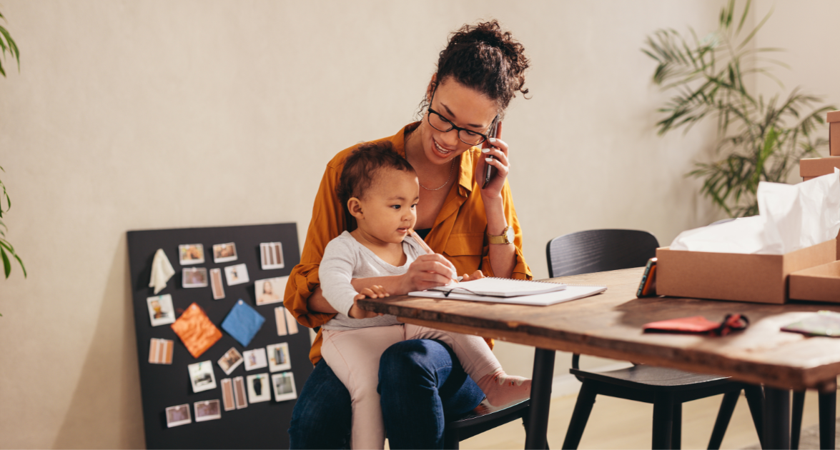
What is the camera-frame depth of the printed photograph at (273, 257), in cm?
253.7
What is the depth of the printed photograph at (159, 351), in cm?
227.3
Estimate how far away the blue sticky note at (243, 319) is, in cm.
243.4
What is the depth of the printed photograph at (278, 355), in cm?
248.2
